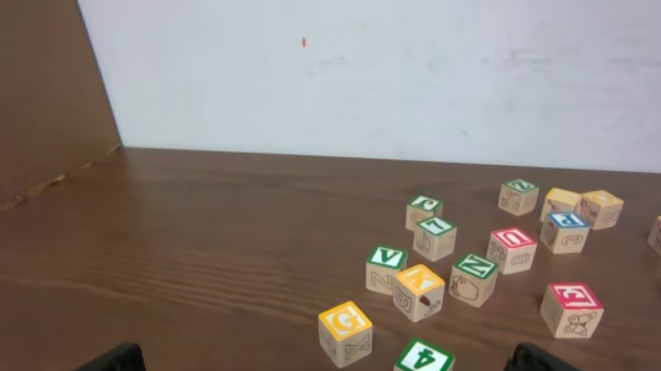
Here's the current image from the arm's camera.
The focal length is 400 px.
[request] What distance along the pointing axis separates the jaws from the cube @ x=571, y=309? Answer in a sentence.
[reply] Only counting the approach direction, the cube @ x=571, y=309 is forward of the fingertip plane by 0.163 meters.
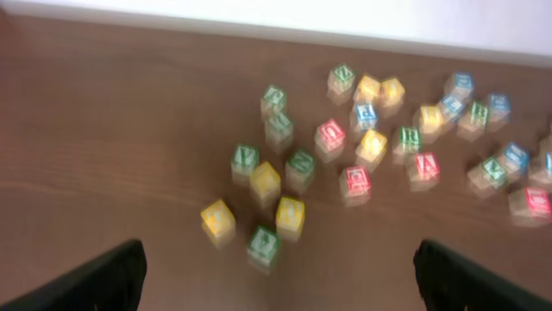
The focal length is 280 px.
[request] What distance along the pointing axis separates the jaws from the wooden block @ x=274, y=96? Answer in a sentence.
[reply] Only counting the approach direction, the wooden block @ x=274, y=96 is forward of the fingertip plane by 0.340 meters.
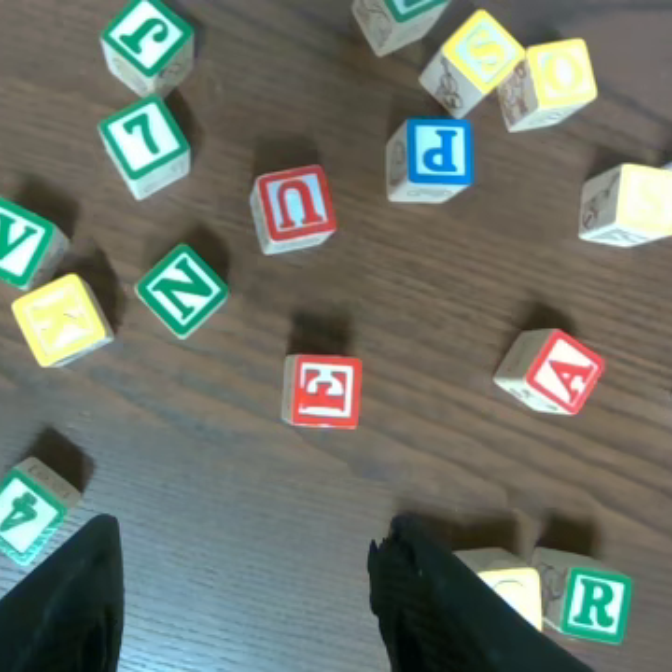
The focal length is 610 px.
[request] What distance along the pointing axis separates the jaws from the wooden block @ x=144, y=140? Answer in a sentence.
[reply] Only counting the approach direction, the wooden block @ x=144, y=140 is forward of the fingertip plane by 0.197 meters.
